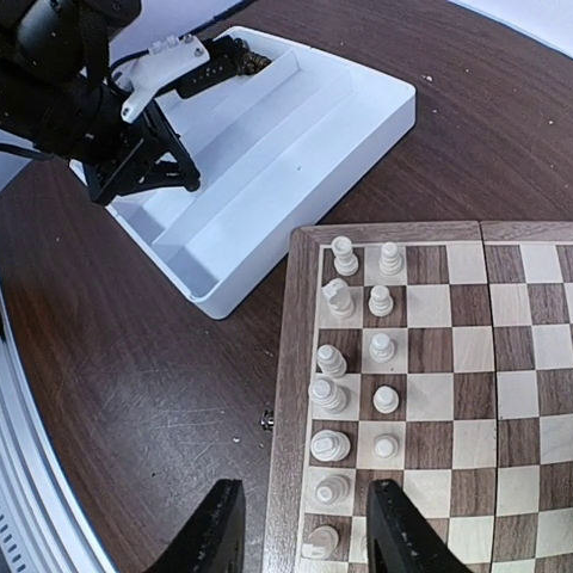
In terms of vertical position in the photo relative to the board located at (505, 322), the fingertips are further down.
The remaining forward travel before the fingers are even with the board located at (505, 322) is 0.15 meters.
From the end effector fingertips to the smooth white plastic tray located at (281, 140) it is 0.33 meters.
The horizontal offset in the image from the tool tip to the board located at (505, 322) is 0.14 meters right.
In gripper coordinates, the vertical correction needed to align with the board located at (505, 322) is 0.04 meters down.
